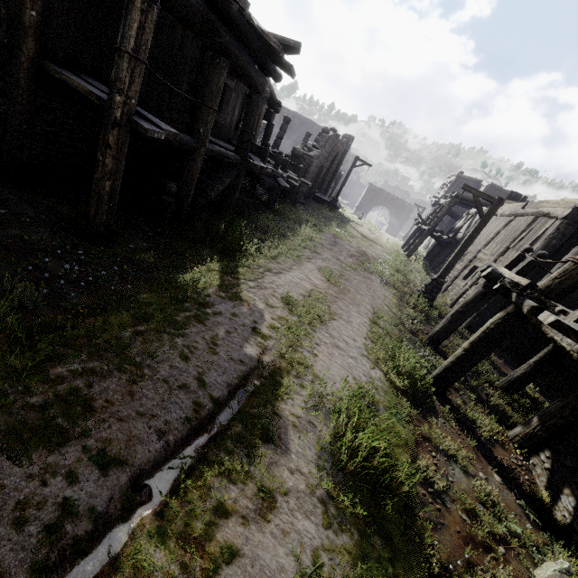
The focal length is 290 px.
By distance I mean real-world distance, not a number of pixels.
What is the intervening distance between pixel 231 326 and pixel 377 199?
4282 cm

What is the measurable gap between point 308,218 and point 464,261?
364 inches

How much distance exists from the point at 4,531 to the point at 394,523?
3612 mm

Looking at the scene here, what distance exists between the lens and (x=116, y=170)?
17.3ft

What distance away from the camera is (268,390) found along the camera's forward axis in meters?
4.09

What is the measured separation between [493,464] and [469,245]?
8502 mm

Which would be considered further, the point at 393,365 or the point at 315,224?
the point at 315,224

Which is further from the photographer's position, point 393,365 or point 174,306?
point 393,365

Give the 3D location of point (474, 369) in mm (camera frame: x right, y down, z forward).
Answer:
(5278, 2299, 8219)

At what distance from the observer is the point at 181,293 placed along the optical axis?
475 cm

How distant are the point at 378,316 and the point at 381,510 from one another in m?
5.51

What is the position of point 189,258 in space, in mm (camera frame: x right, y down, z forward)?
(-2298, -697, 6656)

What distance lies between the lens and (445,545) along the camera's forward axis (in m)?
3.57

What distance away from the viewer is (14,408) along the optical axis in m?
2.57

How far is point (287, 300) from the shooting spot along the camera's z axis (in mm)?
6609

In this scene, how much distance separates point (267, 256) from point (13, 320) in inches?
235

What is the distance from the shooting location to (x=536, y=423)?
19.6 ft

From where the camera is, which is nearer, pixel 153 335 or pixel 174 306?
pixel 153 335

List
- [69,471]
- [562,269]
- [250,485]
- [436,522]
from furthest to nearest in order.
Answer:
[562,269], [436,522], [250,485], [69,471]

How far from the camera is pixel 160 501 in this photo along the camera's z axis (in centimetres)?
251

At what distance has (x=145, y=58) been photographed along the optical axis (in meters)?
4.81

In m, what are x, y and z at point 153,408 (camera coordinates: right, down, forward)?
(-1.48, 1.30, 3.15)

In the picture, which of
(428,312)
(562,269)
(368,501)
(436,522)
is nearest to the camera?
(368,501)
